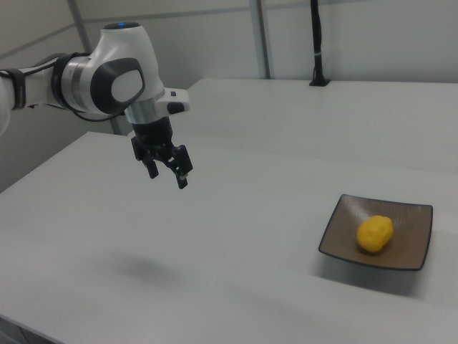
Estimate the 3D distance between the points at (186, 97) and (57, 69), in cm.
23.6
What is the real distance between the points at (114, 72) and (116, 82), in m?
0.016
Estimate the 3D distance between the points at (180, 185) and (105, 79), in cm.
29.9
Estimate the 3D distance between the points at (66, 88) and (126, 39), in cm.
13.1
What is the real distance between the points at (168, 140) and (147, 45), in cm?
19.5
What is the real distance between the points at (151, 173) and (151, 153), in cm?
7.0
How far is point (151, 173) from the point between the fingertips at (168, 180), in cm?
4.6
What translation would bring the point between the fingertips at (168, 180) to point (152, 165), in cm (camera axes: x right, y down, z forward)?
-3.7, -3.4, 1.1
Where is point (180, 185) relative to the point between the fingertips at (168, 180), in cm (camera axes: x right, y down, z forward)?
3.2, 0.8, -4.0
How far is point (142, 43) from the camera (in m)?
0.770
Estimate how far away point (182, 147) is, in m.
0.880
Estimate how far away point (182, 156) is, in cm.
88.8
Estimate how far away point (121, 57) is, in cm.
74.2
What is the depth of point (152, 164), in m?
0.978
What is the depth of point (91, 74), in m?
0.708
